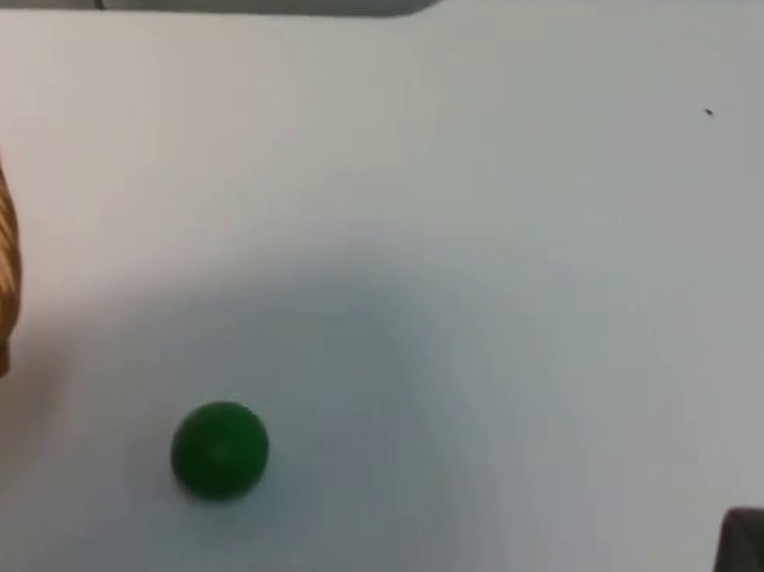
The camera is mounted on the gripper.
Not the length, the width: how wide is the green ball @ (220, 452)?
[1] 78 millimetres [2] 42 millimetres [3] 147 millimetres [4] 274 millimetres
2
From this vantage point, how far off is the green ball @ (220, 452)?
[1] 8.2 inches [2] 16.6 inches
2
